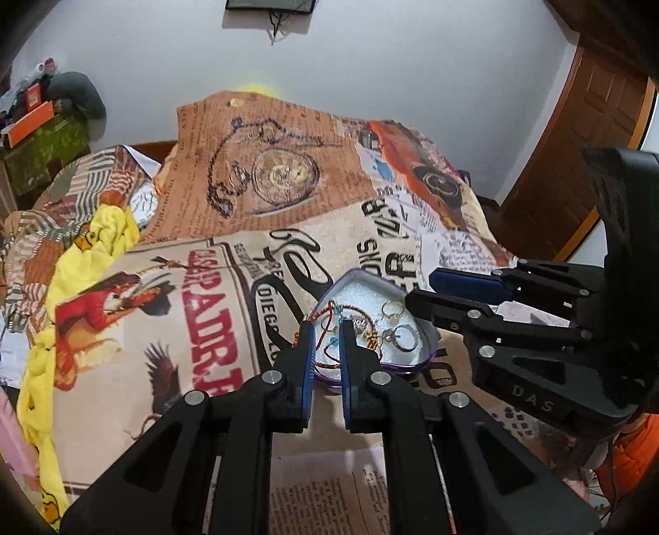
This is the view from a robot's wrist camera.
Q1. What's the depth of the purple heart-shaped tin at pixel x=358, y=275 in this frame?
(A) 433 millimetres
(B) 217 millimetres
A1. B

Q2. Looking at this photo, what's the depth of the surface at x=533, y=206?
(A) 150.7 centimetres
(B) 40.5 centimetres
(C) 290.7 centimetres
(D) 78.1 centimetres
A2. A

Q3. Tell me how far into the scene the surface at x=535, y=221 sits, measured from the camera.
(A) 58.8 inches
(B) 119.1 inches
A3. A

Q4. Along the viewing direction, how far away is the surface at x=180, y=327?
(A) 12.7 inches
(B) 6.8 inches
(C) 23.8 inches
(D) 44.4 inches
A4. B

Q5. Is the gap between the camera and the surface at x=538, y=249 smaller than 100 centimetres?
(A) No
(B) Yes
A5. A

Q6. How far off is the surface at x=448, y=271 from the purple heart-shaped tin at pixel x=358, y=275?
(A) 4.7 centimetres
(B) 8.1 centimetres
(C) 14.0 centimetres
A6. B

